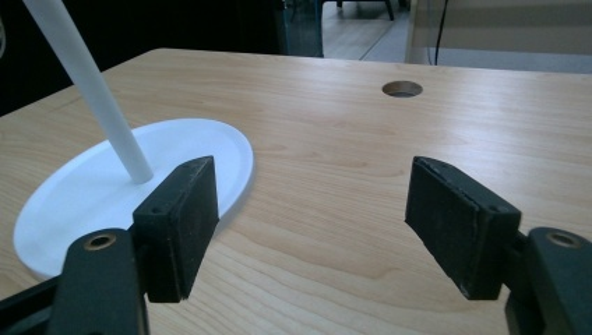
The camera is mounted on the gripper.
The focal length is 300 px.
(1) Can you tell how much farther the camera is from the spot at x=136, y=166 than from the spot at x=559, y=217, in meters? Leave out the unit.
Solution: 0.059
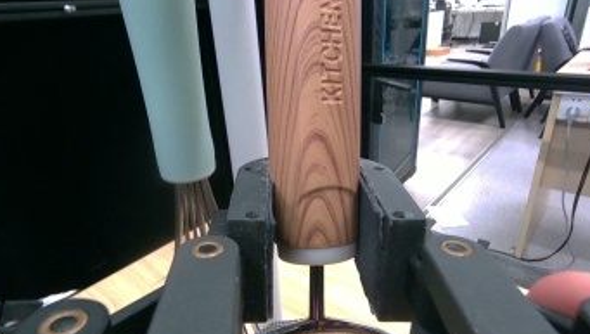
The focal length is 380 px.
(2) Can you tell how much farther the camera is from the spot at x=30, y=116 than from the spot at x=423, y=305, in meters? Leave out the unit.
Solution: 0.923
